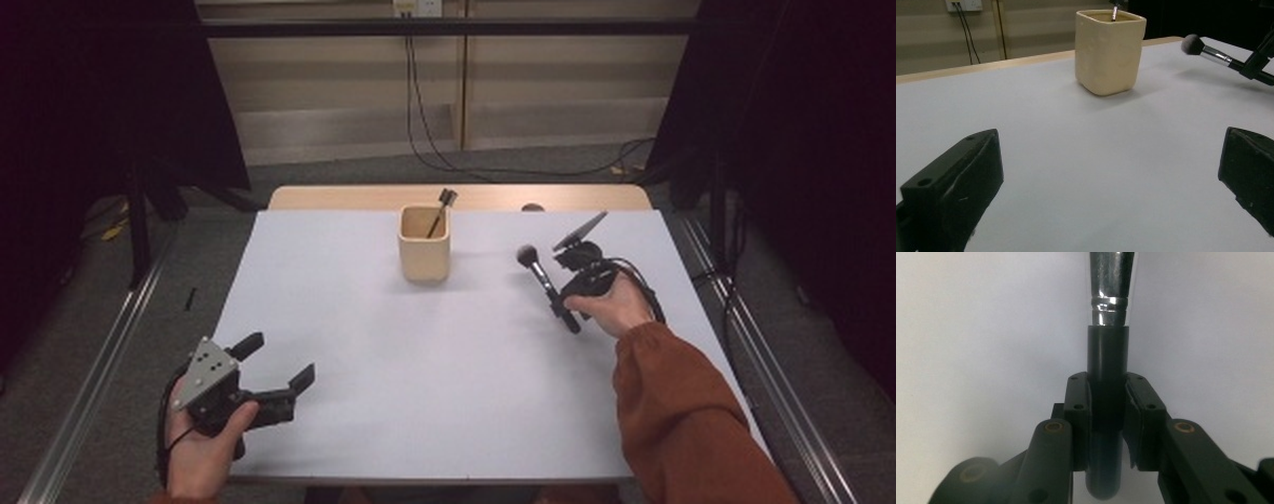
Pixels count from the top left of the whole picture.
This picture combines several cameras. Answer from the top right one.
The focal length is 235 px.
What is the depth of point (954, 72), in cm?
45.7
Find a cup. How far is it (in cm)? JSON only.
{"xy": [1109, 50], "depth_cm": 31.1}
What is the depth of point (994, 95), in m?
0.347
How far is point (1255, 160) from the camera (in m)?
0.075
